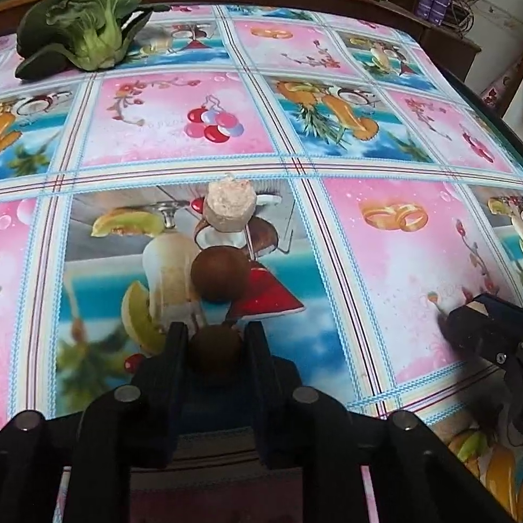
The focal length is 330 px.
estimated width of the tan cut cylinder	24 mm
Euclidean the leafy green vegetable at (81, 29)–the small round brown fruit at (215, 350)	268 mm
